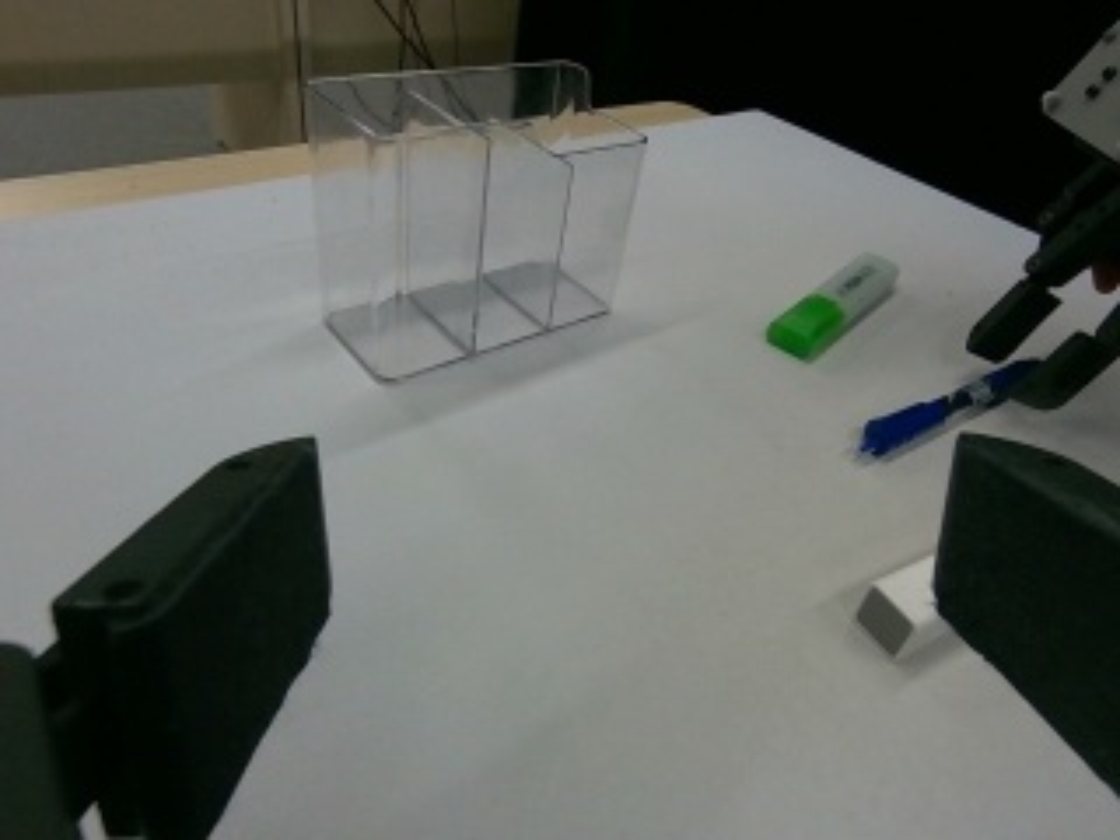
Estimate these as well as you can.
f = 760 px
Advising a photographer using on-camera flash on two matching objects: which risks being underexposed, the highlighter near (806, 327) or the white eraser near (901, 621)?
the highlighter
Would rotating the camera to the left push the blue pen near (901, 428) further from the centre of view?
yes
Would the white eraser near (901, 621) need a longer hook than the highlighter near (806, 327) to pull it in to the camera?
no
